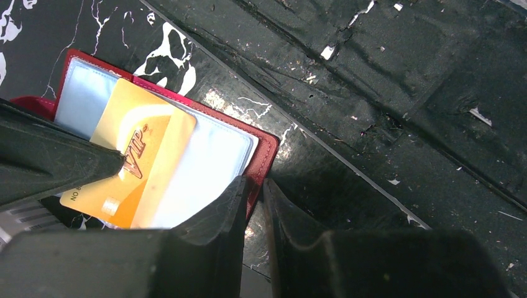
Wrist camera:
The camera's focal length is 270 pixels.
Operator: fingertips to the gold VIP card @ <145, 128> under 0.03 metres?
Robot: No
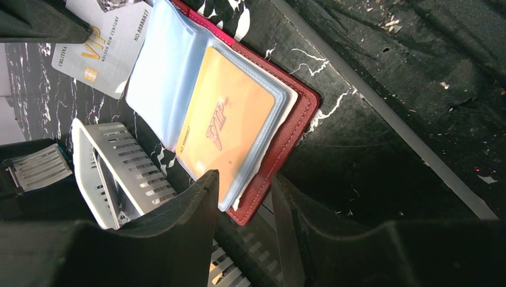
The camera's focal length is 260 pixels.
Operator: fingertips to the grey-silver VIP card @ <97, 61> under 0.072 metres?
Robot: No
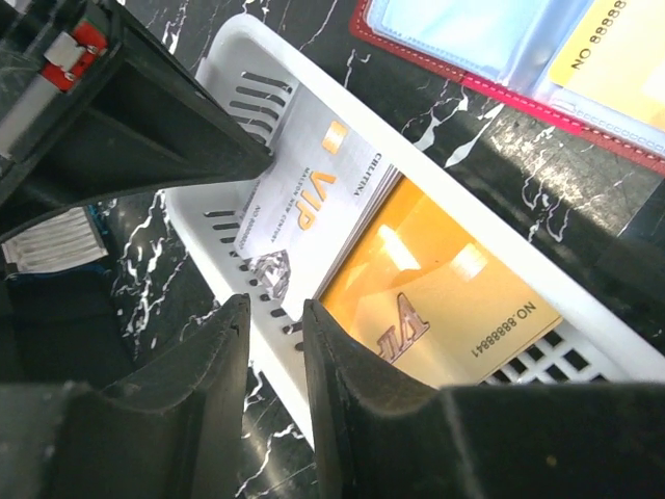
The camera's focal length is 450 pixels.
Operator: fingertips to the gold VIP card @ <423, 296> under 0.022 metres?
Robot: No
